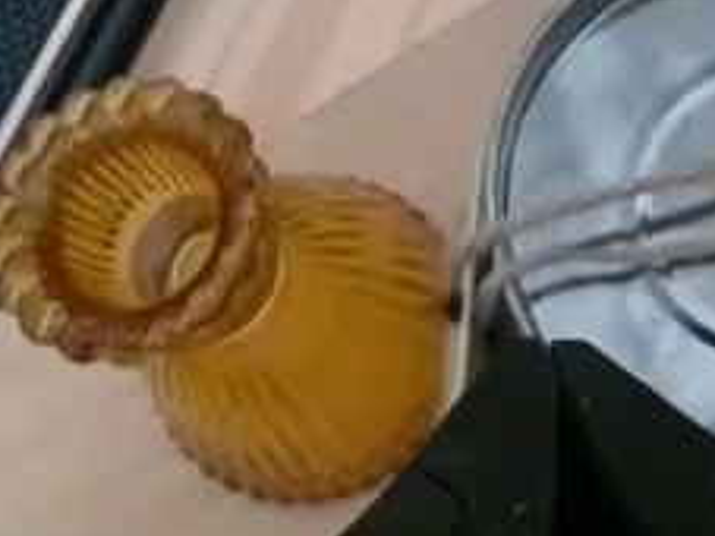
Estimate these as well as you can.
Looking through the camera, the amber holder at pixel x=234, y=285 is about 139mm away.
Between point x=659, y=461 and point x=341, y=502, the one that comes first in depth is point x=659, y=461.
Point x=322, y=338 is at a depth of 178mm.
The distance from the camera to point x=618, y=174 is 126mm.
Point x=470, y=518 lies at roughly 67mm from the camera.
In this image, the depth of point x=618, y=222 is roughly 123mm.
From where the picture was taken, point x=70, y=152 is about 143mm away.
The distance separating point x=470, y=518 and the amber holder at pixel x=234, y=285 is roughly 77mm.
